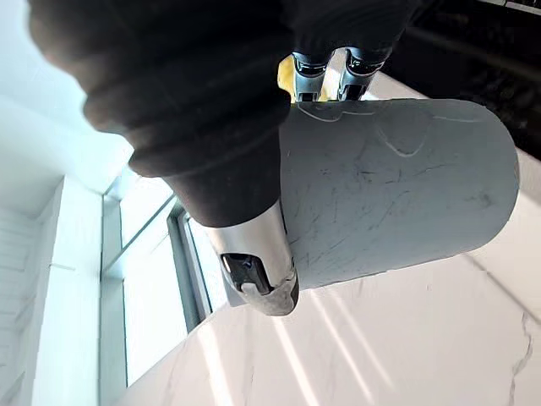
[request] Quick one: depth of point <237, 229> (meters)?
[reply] 0.08 m.
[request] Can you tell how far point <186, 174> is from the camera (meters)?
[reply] 0.06 m.
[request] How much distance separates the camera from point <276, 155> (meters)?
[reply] 0.07 m.
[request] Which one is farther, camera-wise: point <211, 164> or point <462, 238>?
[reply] Point <462, 238>.
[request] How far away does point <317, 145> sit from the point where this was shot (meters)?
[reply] 0.09 m.
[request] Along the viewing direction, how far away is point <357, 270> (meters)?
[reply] 0.11 m.
